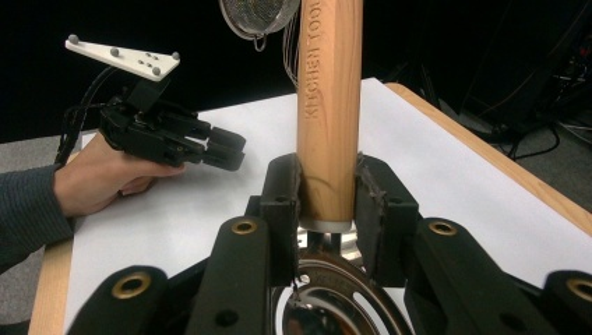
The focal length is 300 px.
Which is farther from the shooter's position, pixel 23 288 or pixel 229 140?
pixel 23 288

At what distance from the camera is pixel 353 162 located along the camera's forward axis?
0.10 meters

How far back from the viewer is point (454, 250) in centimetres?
6.3

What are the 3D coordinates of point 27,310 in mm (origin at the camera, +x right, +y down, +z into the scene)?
(-788, 423, 889)

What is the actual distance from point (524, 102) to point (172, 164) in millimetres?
1535

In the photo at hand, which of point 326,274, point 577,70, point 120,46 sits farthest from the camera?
point 577,70

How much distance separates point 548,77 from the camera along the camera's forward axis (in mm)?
1204

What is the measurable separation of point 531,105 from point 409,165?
1.27 meters

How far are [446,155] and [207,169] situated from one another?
0.32 metres

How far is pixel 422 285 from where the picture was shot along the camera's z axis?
0.223 feet

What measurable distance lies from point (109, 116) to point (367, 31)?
4.525ft

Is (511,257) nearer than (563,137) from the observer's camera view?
Yes

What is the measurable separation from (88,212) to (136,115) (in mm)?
129

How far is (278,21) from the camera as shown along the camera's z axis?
21.0cm

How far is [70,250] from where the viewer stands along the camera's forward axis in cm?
31.1

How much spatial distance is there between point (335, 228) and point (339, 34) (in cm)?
6.1

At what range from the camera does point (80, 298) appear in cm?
26.4

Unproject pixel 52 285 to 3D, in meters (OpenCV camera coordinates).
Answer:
(-0.229, 0.112, 0.284)

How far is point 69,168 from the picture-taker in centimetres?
29.8

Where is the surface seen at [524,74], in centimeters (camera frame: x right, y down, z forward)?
(96.4, -38.9, 126.8)

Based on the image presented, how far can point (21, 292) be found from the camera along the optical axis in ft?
3.04

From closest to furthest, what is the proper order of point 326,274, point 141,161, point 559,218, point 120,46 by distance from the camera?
1. point 326,274
2. point 141,161
3. point 559,218
4. point 120,46

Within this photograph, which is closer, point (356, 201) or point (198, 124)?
point (356, 201)
